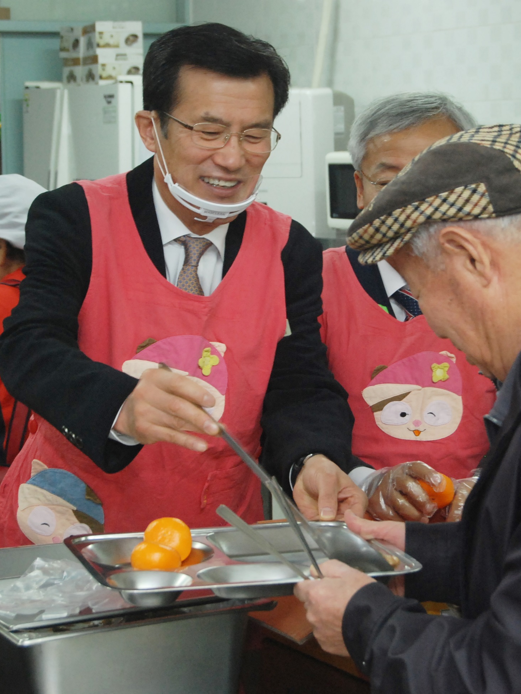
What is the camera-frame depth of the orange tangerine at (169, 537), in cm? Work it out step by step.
Edges: (147, 526), (191, 549)
Physical size across the line of sight ≈ 7.6 cm
Apparent size = √((191 − 147)² + (549 − 526)²) = 50 px
Focal length ≈ 990 px
Distance = focal length × physical size / apparent size = 990 × 7.6 / 50 = 150.5 cm
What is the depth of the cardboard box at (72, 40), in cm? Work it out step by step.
Edges: (70, 26), (70, 57)
Physical size across the line of sight ≈ 17.7 cm
Apparent size = 57 − 26 = 31 px
Distance = focal length × physical size / apparent size = 990 × 17.7 / 31 = 565.3 cm
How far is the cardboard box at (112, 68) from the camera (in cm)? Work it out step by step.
Edges: (82, 66), (142, 64)
Physical size across the line of sight ≈ 32.6 cm
Apparent size = √((142 − 82)² + (66 − 64)²) = 60 px
Distance = focal length × physical size / apparent size = 990 × 32.6 / 60 = 537.9 cm
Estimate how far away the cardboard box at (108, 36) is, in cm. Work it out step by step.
Edges: (81, 39), (142, 34)
Physical size across the line of sight ≈ 32.6 cm
Apparent size = √((142 − 81)² + (39 − 34)²) = 61 px
Distance = focal length × physical size / apparent size = 990 × 32.6 / 61 = 529.1 cm
